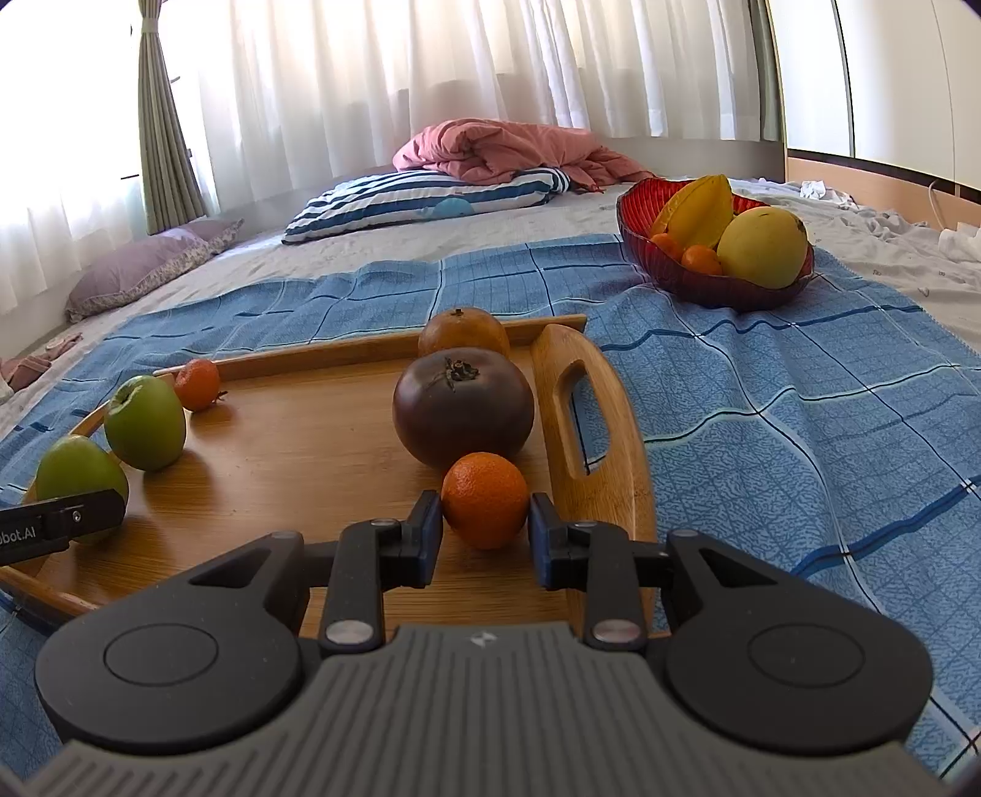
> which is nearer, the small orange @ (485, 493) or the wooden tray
small orange
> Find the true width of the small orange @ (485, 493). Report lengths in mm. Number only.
29
